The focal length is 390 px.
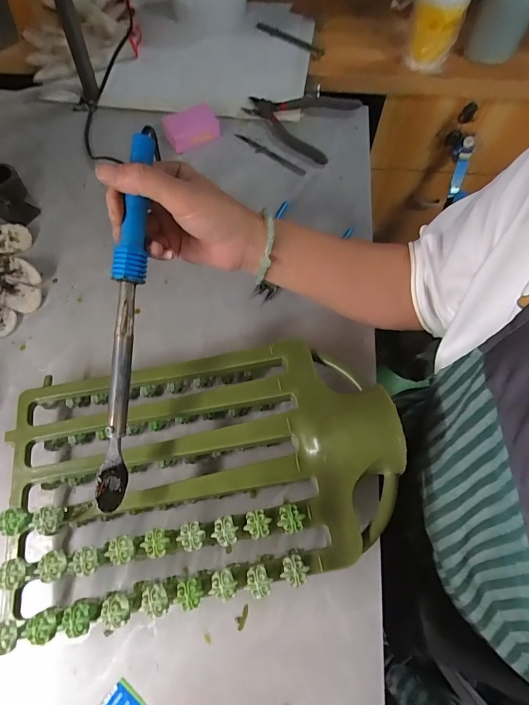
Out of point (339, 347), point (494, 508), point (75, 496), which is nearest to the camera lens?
point (494, 508)

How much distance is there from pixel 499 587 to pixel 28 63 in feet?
3.346

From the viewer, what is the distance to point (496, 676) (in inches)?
13.10

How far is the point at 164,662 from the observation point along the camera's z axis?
0.305 metres

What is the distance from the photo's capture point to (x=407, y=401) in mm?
508

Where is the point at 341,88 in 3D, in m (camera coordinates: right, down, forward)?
(0.128, -0.439, 0.661)

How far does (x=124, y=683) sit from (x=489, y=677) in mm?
306

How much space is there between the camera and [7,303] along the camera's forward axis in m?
0.462

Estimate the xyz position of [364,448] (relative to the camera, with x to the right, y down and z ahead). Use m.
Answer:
(0.082, 0.079, 0.319)

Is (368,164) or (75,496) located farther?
(368,164)

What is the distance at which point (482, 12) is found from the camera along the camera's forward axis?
2.035ft

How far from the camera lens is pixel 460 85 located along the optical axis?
66.4cm

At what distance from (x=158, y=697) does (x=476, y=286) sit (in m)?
0.409

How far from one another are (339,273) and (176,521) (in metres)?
0.275

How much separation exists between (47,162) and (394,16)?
2.072 ft

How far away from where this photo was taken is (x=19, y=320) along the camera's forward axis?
45.2 cm

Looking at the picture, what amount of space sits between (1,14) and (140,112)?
0.310m

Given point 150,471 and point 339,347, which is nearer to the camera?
point 150,471

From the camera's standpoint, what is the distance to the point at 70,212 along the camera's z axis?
1.810ft

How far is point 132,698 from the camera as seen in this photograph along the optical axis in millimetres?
294

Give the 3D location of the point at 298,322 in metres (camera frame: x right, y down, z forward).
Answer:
(0.039, -0.035, 0.451)

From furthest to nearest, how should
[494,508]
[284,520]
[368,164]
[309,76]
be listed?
[309,76] > [368,164] > [494,508] > [284,520]

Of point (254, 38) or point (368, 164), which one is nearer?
point (368, 164)
